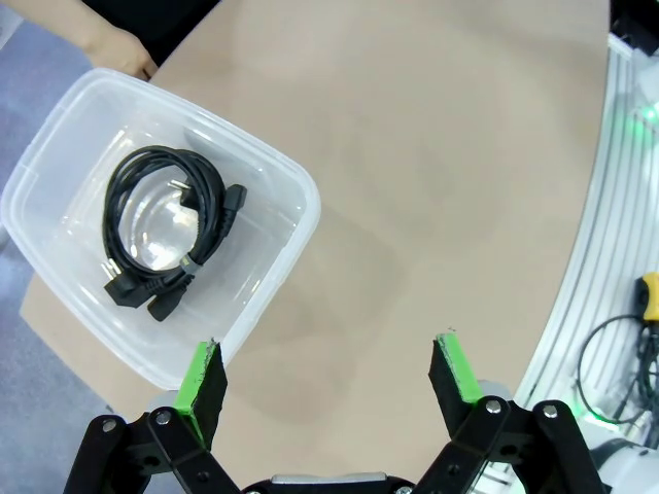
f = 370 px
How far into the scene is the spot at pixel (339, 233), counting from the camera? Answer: approximately 396 millimeters
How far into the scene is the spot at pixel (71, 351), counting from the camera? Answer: approximately 380 millimeters
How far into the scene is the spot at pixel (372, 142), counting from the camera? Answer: approximately 416 millimeters
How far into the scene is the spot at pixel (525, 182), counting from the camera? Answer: approximately 400 millimeters
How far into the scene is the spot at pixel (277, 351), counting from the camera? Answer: approximately 373 millimeters
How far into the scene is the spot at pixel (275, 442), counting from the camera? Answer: approximately 354 millimeters
